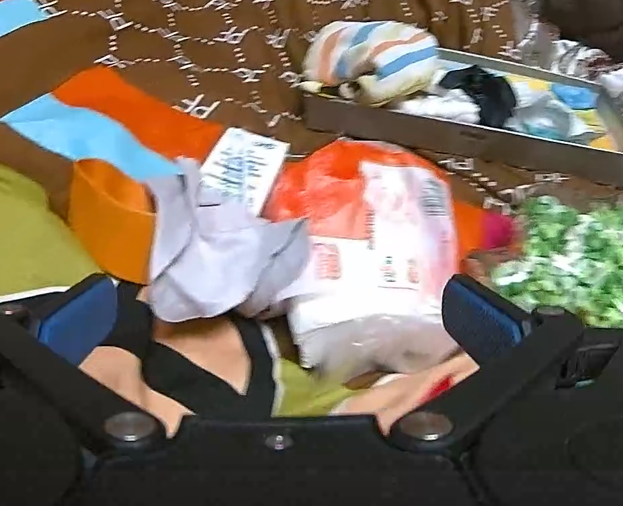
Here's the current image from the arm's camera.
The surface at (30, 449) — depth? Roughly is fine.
approx. 5 cm

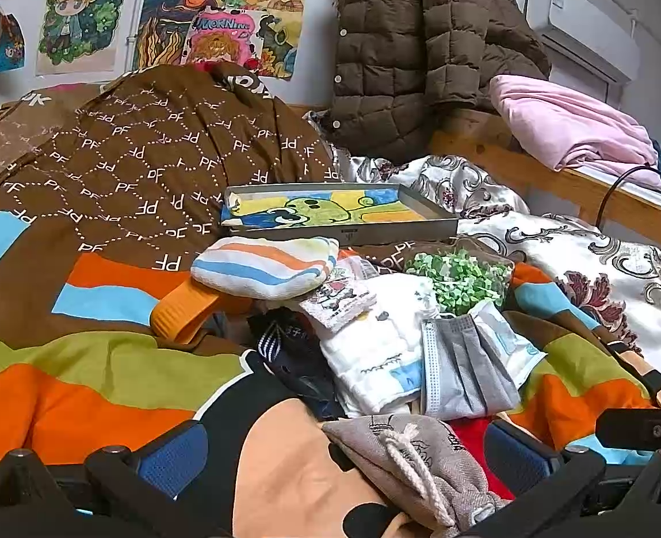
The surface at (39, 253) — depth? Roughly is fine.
approx. 39 cm

